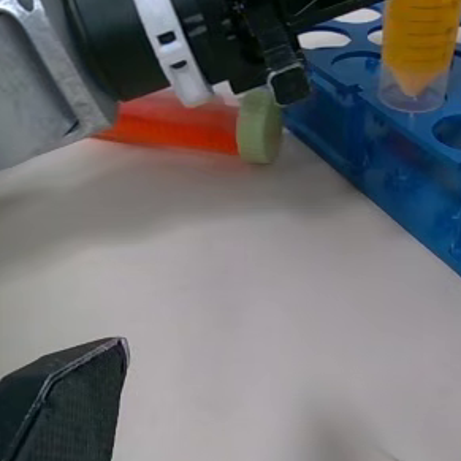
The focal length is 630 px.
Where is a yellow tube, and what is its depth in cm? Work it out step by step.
Location: (420, 18)
Opposite edges: (384, 21), (455, 35)
Size in pixels = √((455 - 384)² + (35 - 21)²) = 72 px
Physical size ≈ 2.9 cm
Distance from the camera = focal length · physical size / size in pixels = 630 · 2.9 / 72 = 25.4 cm
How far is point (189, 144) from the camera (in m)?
0.30
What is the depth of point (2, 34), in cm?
18.9
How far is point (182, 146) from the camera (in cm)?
29.9
